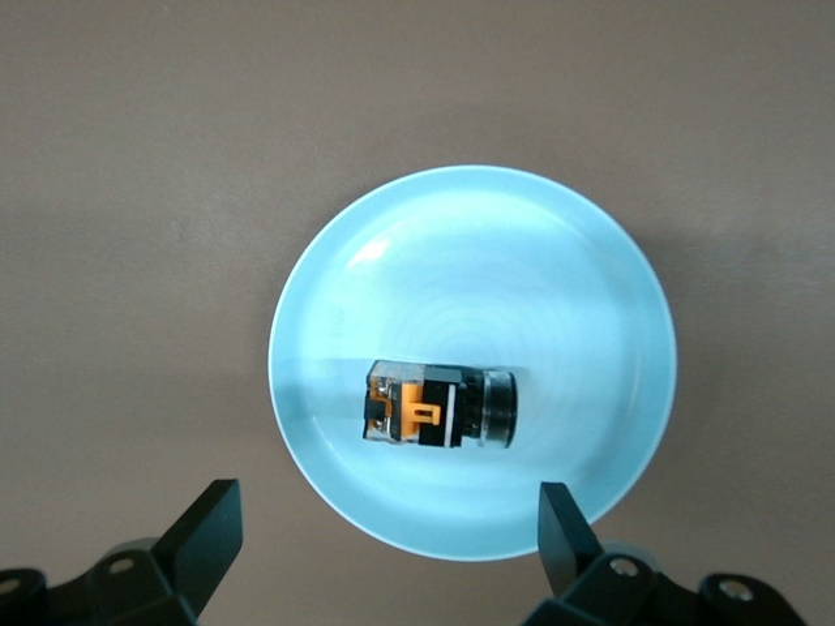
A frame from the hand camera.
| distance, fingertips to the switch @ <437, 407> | 6 centimetres. |
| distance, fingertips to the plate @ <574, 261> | 14 centimetres. |
